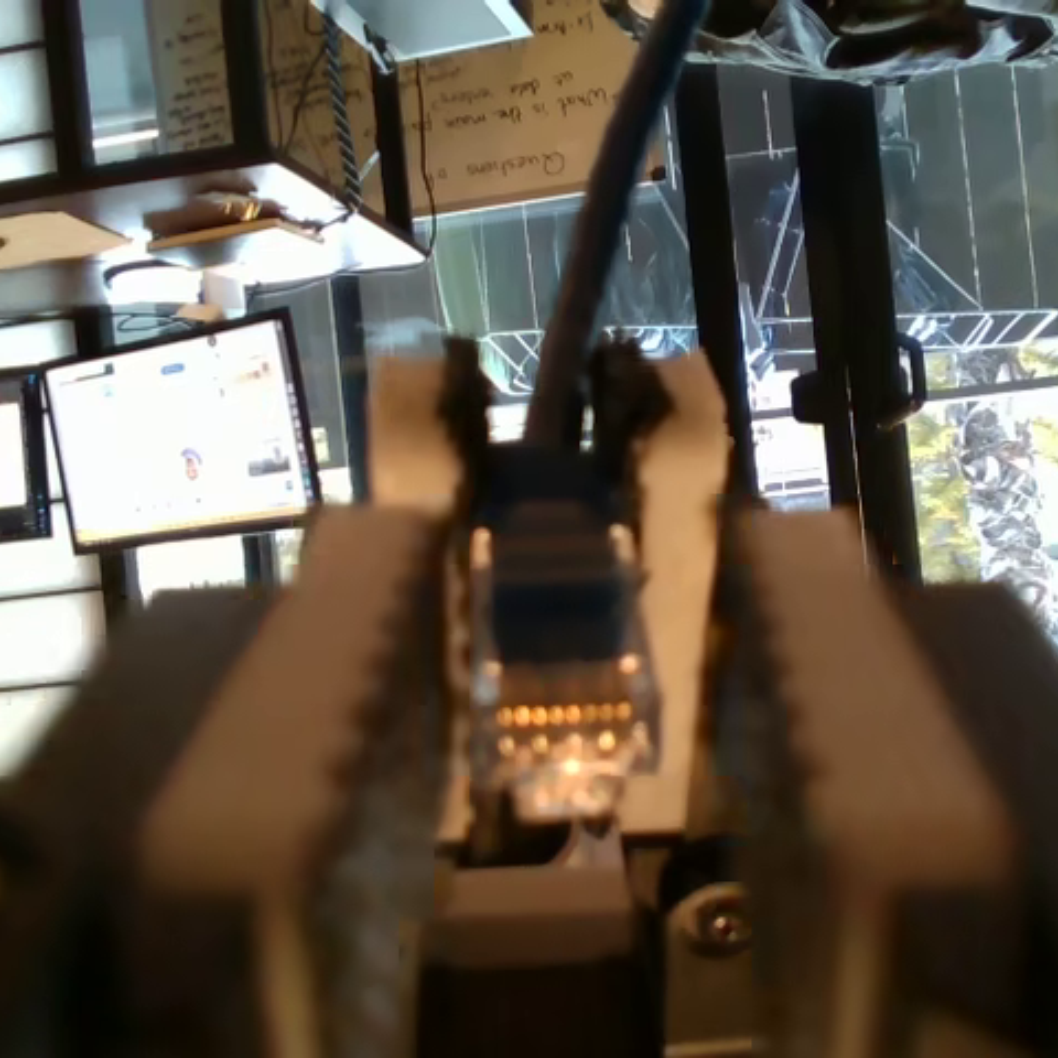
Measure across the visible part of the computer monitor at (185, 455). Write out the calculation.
Actual size ~ 29.7 cm
Edge pixels: (165, 337), (200, 537)
Apparent size = sqrt((200 - 165)**2 + (537 - 337)**2) = 203 px
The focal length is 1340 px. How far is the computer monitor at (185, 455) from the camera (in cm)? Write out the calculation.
Depth = focal length * actual size / apparent size = 1340 * 29.7 / 203 = 196.0 cm
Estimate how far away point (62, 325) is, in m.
2.217
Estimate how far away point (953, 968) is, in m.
0.072
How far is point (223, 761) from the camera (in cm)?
7.5
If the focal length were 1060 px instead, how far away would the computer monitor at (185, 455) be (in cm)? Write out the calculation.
Depth = focal length * actual size / apparent size = 1060 * 29.7 / 203 = 155.1 cm
